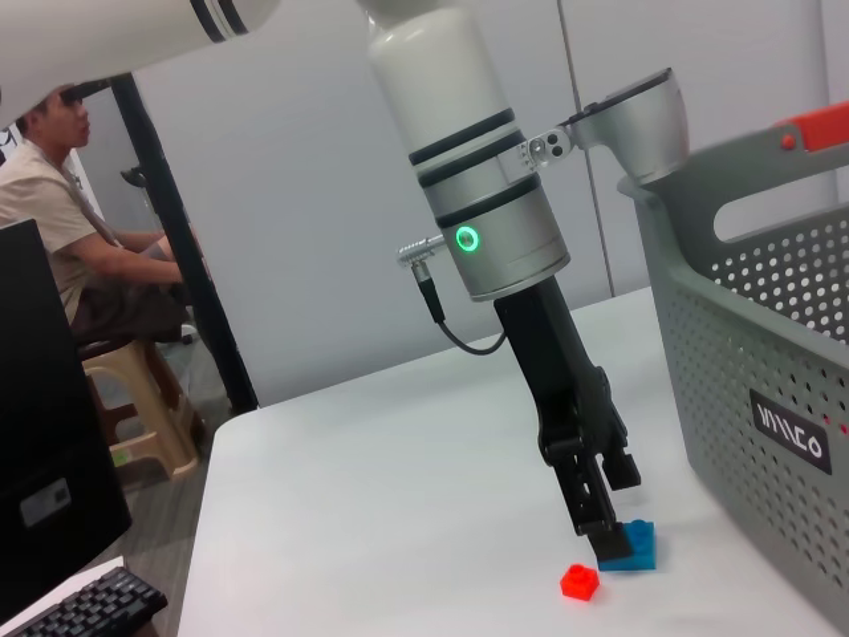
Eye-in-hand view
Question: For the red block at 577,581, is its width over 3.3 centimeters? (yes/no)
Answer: No.

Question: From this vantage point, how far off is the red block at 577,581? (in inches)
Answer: 17

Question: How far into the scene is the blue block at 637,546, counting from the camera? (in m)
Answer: 0.45

